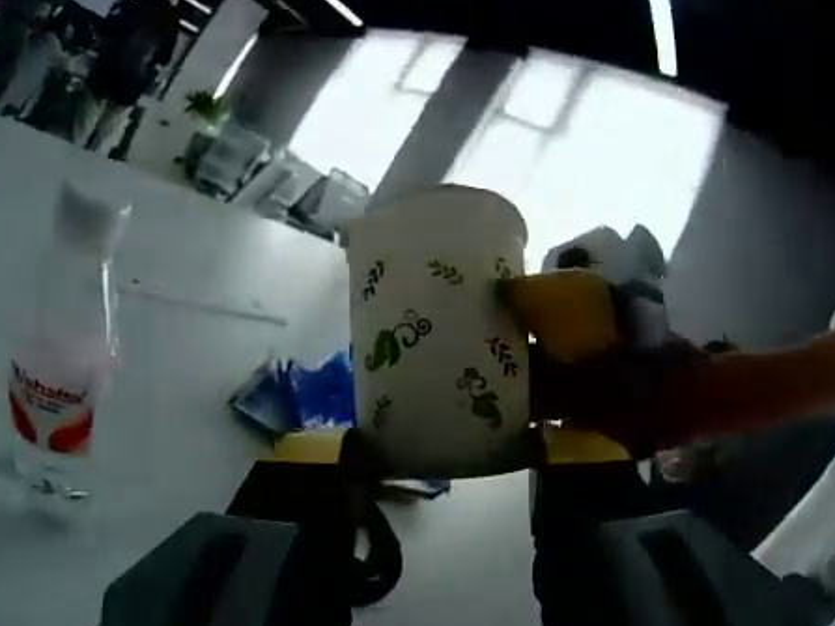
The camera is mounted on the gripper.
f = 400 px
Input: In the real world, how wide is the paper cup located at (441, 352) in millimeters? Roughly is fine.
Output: 50 millimetres.
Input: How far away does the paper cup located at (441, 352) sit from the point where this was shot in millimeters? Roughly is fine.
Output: 104 millimetres.
